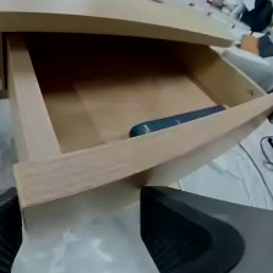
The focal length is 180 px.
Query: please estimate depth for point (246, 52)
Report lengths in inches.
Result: 59.3 in.
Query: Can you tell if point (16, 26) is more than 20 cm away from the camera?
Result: No.
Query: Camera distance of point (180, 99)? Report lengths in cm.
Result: 29.3 cm.
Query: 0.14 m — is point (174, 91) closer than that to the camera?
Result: No.
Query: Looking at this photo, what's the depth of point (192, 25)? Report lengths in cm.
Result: 23.8 cm.
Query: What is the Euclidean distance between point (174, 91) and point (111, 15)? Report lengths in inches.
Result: 7.1 in.
